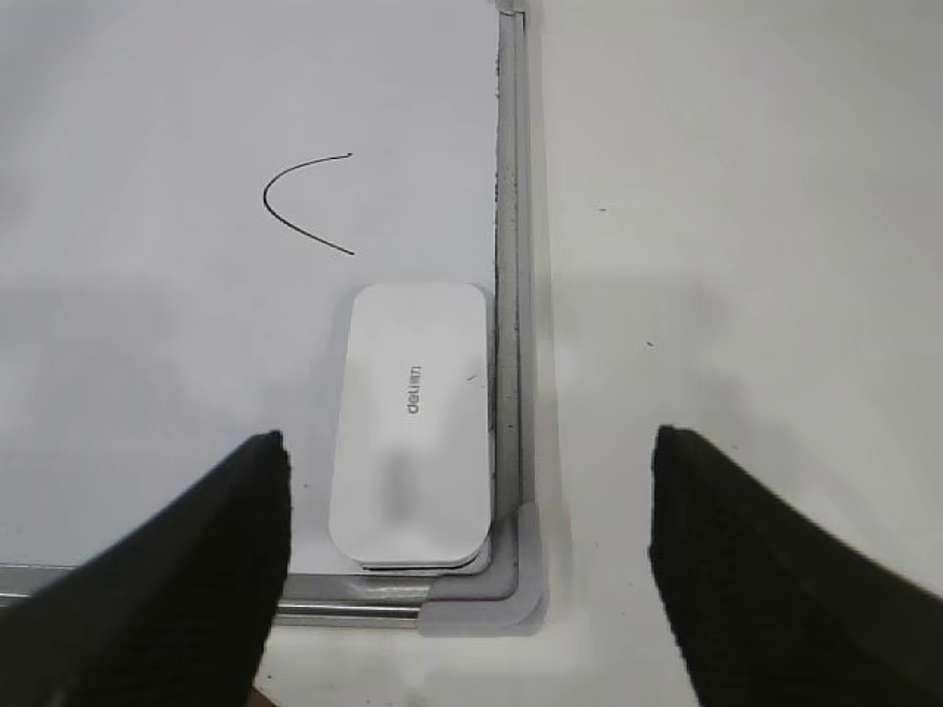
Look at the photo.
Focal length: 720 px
Q: More than 3 cm wide: is that true of the eraser at [414, 420]?
A: yep
Q: What's the distance from my viewpoint to the eraser at [414, 420]? Tell me briefly.
A: Looks like 29 cm.
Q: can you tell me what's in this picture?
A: a white rounded block sits in the corner of a grey-framed whiteboard with a black curve drawn on it, with two dark blurry gripper fingers in the foreground.
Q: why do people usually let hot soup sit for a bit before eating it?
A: they let it cool down so it doesn't burn their mouth.
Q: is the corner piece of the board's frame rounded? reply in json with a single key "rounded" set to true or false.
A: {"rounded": true}
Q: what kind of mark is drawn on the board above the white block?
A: there's a thin black curved line, bulging out to the left.
